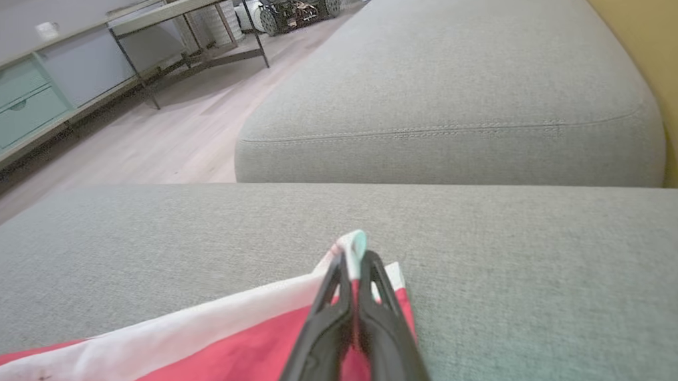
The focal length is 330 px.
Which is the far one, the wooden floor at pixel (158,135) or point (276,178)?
wooden floor at pixel (158,135)
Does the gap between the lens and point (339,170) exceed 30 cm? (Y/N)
Y
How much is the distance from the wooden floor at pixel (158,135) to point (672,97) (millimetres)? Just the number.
1869
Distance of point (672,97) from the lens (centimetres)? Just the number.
35.0
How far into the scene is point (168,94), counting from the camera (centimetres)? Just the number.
231.2
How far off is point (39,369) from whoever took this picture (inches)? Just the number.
5.6
